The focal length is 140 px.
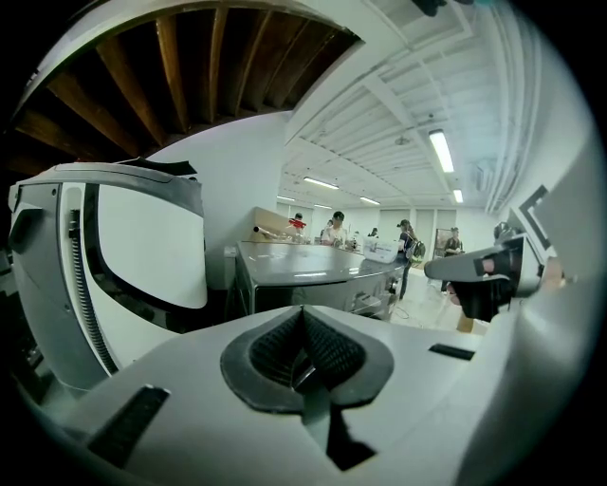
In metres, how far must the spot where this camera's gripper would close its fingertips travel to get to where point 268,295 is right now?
0.156

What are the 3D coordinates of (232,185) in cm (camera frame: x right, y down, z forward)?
(-73.5, -57.2, 139.9)

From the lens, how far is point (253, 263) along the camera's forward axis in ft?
1.166

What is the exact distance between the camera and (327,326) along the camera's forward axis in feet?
0.258

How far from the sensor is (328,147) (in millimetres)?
2472

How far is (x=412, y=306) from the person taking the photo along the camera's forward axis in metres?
2.167

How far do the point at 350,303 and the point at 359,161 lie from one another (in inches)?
129.95

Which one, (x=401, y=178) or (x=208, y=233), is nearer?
(x=208, y=233)

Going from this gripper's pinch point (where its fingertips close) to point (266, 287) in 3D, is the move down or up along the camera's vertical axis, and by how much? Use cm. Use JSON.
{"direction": "down", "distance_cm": 3.2}

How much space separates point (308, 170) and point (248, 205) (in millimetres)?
2641

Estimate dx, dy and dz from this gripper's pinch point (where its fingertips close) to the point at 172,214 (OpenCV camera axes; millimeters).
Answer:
(-310, -109, 156)

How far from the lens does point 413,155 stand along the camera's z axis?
2.030 metres

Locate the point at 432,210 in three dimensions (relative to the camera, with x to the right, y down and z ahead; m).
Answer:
(4.460, -0.977, 3.820)

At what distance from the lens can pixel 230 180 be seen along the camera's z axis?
4.510 ft

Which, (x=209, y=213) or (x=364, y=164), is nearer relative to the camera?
(x=209, y=213)

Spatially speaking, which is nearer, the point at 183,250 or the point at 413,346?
the point at 413,346

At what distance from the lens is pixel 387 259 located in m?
0.526

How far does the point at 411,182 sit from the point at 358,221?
2.194 meters

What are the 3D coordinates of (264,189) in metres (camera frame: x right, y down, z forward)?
(-0.450, -0.598, 1.645)

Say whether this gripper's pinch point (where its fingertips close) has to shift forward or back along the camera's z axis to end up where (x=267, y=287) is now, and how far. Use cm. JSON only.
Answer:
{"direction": "forward", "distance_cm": 13.2}

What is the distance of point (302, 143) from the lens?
7.840 ft

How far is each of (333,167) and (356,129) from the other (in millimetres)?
1435

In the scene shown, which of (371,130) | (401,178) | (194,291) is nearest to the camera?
(194,291)

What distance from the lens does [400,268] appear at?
0.481 m

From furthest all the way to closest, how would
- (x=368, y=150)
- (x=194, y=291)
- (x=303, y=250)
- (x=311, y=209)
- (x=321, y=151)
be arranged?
(x=311, y=209) > (x=321, y=151) > (x=368, y=150) > (x=303, y=250) > (x=194, y=291)

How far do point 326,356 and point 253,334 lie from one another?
0.048 m

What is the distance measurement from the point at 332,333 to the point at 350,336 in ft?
0.042
